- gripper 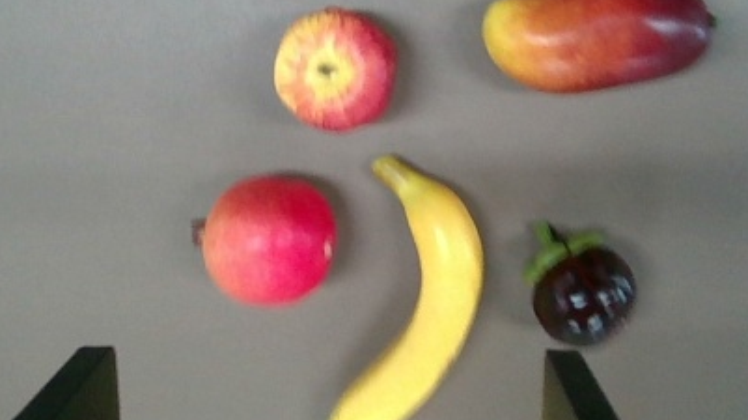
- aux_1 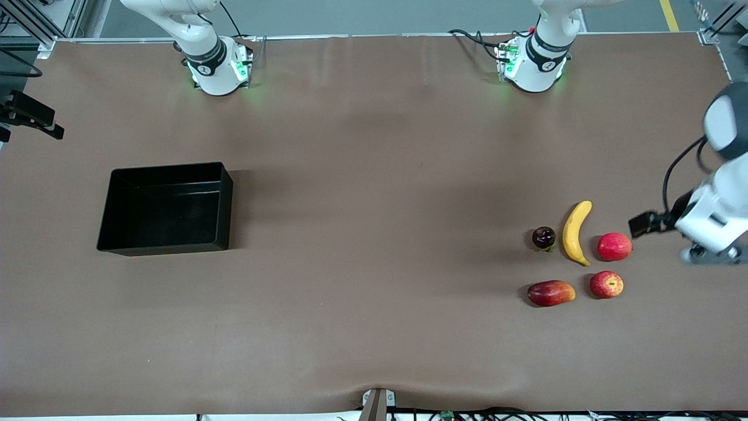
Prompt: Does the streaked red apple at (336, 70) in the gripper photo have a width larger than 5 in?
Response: no

